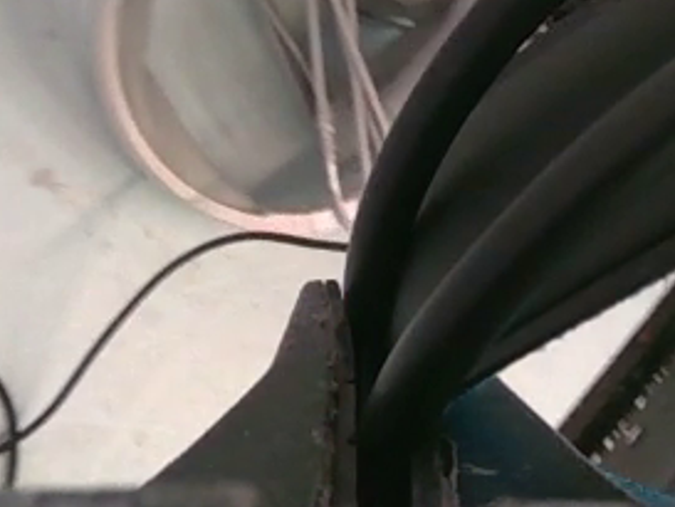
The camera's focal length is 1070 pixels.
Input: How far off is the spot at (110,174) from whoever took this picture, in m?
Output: 0.506 metres.
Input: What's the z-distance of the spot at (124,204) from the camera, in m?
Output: 0.506 metres.
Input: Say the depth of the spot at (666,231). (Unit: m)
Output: 0.083 metres.
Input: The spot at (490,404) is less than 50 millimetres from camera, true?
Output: No.
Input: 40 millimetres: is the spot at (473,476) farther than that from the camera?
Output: Yes.
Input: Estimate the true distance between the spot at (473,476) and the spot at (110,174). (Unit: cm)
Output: 44.2 centimetres.
